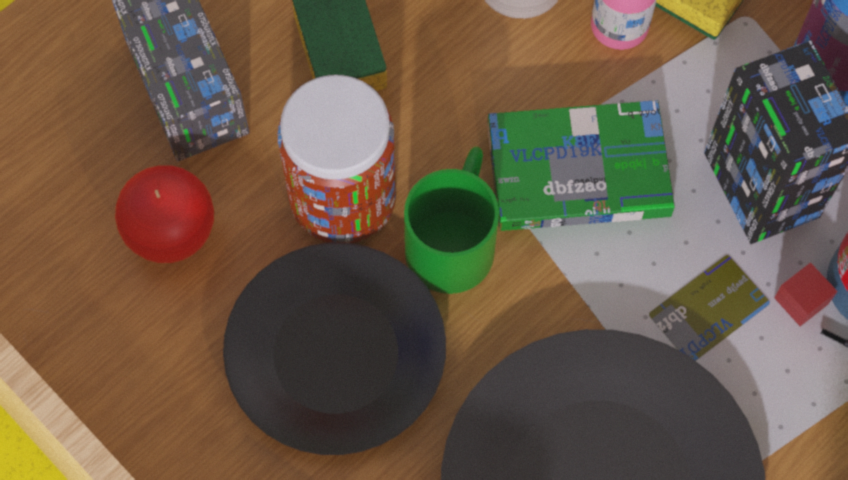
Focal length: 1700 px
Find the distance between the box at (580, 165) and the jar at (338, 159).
~0.23m
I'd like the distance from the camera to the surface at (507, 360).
The camera is 1.33m from the surface at (507, 360).
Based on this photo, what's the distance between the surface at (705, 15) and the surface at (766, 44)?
Best guess: 0.06m.
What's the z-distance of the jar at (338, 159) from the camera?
Maybe 1.27m.
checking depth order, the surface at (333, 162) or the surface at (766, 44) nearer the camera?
Pretty sure it's the surface at (333, 162).
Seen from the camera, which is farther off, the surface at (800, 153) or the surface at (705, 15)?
The surface at (705, 15) is the more distant one.
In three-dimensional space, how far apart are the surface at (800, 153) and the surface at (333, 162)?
Somewhere around 0.35m.
